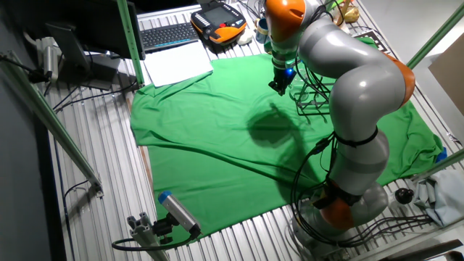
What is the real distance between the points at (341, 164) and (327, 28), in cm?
37.2
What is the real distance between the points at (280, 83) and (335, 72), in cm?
39.0
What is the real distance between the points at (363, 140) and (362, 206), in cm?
23.6
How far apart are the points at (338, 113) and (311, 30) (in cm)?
26.3
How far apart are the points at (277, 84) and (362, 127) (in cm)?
55.4
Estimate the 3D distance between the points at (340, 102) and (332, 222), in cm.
38.5
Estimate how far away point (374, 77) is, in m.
0.757
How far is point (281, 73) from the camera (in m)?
1.208
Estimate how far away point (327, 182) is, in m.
0.971
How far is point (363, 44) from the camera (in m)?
0.857
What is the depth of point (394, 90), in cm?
75.5
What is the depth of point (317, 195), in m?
1.006
